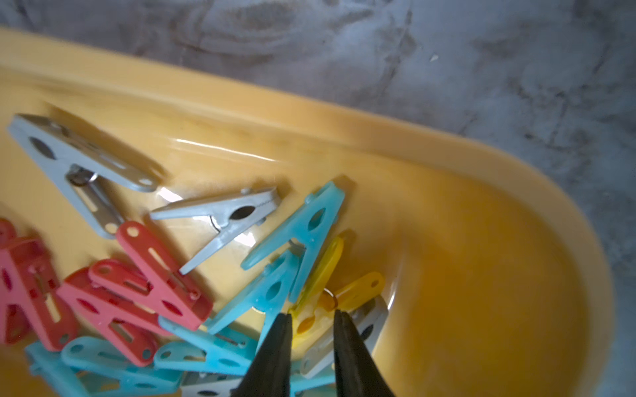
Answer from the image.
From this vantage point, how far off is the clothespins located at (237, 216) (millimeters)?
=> About 100 mm.
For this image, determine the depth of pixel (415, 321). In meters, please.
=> About 0.106 m.
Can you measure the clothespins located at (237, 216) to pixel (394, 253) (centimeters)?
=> About 7.8 cm.
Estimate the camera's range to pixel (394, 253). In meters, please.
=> About 0.112 m.
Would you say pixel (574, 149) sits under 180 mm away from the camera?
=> Yes.
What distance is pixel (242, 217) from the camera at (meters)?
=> About 0.100 m.
